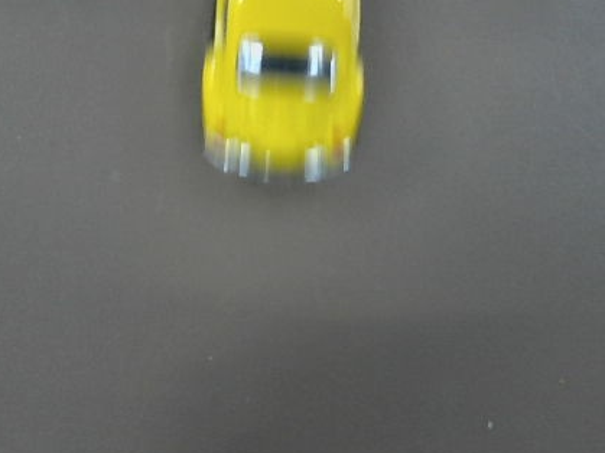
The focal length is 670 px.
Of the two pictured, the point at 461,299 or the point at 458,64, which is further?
the point at 458,64

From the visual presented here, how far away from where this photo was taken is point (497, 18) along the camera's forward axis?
0.762ft

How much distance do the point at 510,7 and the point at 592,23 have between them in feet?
0.098

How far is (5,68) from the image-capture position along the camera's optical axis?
0.667 ft

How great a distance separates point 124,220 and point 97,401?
0.165ft

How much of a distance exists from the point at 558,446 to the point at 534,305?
0.039 meters

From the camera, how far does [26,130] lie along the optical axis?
7.78 inches

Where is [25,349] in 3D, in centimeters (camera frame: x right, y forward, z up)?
(-7.4, 17.8, -3.3)

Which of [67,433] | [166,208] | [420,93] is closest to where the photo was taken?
[67,433]

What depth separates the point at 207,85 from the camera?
194mm

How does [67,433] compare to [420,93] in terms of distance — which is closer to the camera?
[67,433]

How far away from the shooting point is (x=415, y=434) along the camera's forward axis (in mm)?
184

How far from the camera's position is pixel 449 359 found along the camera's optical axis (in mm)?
192

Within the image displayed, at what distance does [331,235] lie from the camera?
0.199 meters

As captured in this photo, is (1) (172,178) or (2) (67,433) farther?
(1) (172,178)

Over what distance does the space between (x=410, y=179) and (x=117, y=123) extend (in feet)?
0.301

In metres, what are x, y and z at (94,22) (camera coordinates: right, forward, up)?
(-0.067, 0.212, 0.066)

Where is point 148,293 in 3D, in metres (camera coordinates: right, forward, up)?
(-0.043, 0.187, -0.019)

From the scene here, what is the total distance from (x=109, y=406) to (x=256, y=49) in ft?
0.343

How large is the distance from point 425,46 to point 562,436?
0.127 meters

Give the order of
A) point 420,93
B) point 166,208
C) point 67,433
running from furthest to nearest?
point 420,93 > point 166,208 > point 67,433

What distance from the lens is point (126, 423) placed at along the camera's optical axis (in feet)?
0.577

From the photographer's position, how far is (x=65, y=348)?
0.180 metres
